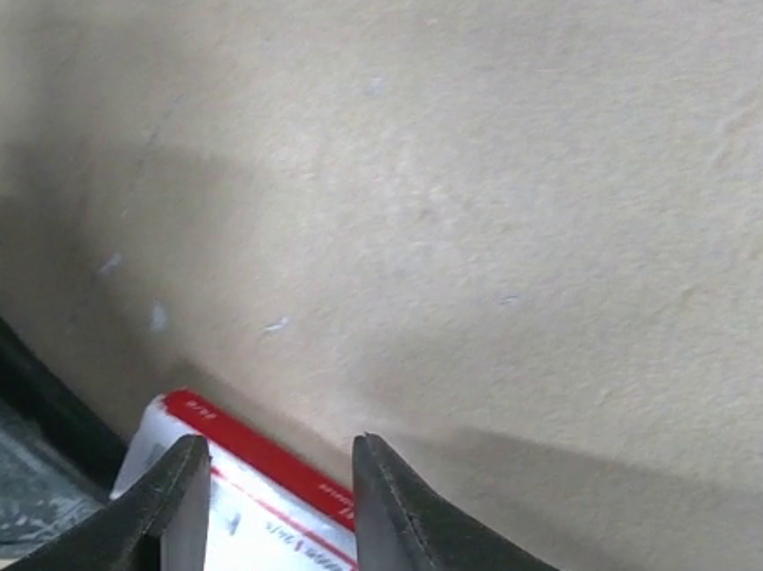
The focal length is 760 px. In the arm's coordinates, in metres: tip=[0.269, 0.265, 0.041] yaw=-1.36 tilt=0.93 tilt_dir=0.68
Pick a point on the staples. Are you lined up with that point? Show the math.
Staples: at (284, 552)
Going straight down, the gripper lands at: (354, 425)
Offset right in the picture ~ -0.009 m
Offset up in the picture ~ -0.028 m
Picture right, in the arm's axes = (cos(yaw), sin(yaw)) = (cos(-1.36), sin(-1.36)) = (0.209, -0.978)
Picture up, in the arm's axes = (-sin(yaw), cos(yaw)) = (0.978, 0.209)
Move = offset right * picture right + offset up * picture up = -0.009 * (0.209, -0.978) + (-0.028) * (0.978, 0.209) = (-0.029, 0.003) m
New position = tip + move = (0.269, 0.265) + (-0.029, 0.003) = (0.240, 0.268) m
Length of the move = sqrt((-0.029)**2 + 0.003**2) = 0.029 m
Lined up (within 0.02 m)? 0.029 >= 0.02, so no
